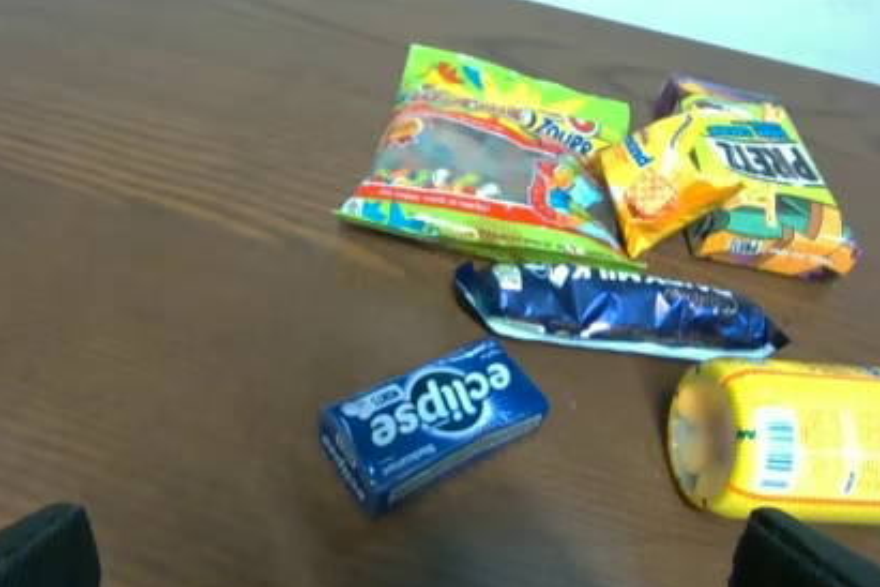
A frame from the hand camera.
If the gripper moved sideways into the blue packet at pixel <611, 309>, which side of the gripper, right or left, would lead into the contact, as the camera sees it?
Right.
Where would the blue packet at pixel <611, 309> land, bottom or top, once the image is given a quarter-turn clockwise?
Bottom.
